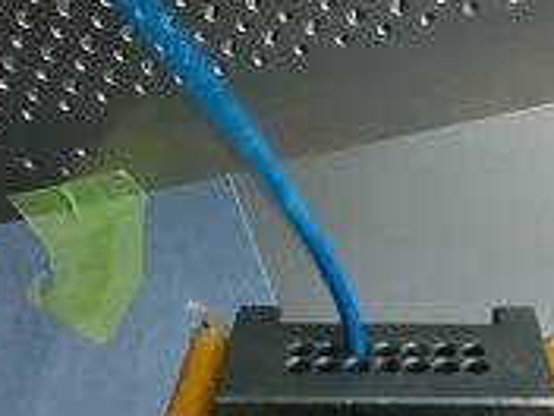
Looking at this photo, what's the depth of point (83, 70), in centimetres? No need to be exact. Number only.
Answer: 46
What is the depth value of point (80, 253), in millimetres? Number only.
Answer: 543
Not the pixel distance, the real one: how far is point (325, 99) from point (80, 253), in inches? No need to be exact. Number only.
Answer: 7
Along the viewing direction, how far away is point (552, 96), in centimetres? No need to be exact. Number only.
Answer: 45
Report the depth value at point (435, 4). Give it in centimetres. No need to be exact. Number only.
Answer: 41
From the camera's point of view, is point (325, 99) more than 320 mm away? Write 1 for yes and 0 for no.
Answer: 1
